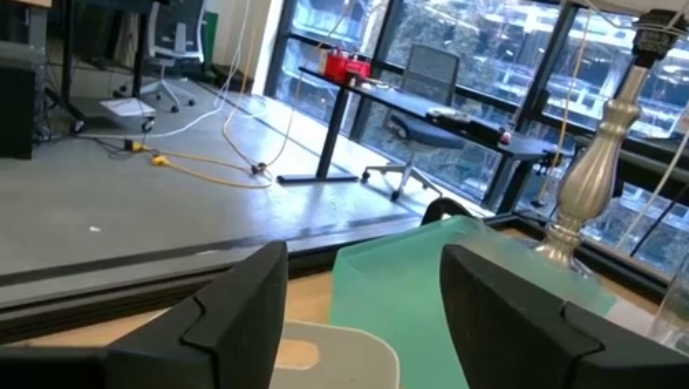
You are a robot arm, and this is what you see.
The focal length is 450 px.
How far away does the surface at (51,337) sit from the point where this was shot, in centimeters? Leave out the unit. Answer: 29.1
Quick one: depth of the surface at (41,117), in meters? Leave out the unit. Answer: 2.516
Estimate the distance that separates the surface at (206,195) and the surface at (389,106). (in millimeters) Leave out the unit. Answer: 1099
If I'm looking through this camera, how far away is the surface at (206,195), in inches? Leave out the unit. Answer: 95.3
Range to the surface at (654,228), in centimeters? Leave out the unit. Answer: 101.1
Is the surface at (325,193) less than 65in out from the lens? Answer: No.
